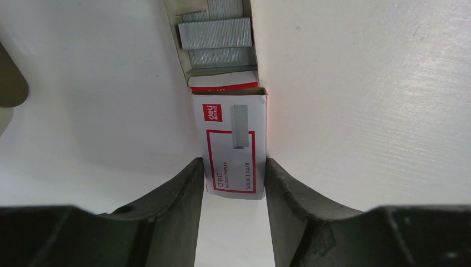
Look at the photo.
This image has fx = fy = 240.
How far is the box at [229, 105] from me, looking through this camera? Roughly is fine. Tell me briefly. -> The box at [229, 105] sits 12 centimetres from the camera.
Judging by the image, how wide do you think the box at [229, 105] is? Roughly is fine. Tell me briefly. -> For the box at [229, 105], the width is 4 centimetres.
